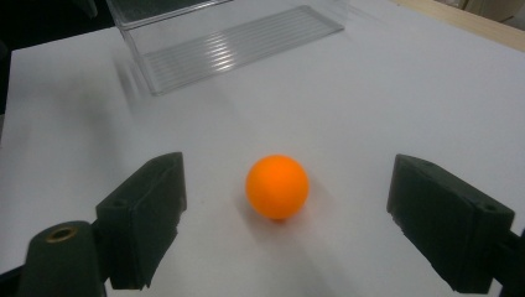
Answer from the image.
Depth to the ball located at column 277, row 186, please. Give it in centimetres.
about 15.7 centimetres
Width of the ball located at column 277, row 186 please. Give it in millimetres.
about 39 millimetres
